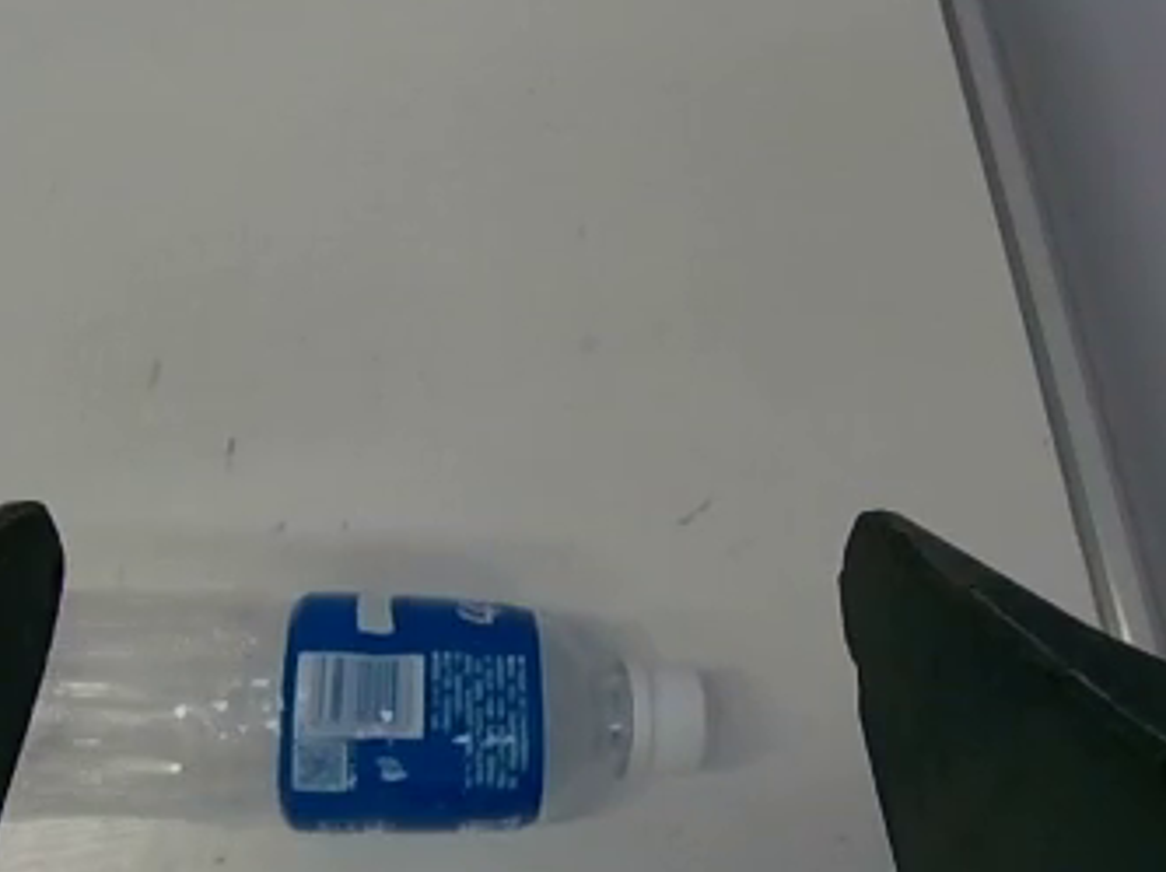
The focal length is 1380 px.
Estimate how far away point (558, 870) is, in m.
0.404
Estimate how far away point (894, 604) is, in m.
0.131
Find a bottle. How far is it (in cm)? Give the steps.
Position in the image: (344, 709)
Edge pixels: (358, 597), (358, 828)
Size in pixels = 828 - 597 = 231 px
Actual size ≈ 5.9 cm
Distance = focal length * actual size / size in pixels = 1380 * 5.9 / 231 = 35.2 cm
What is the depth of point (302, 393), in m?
0.443
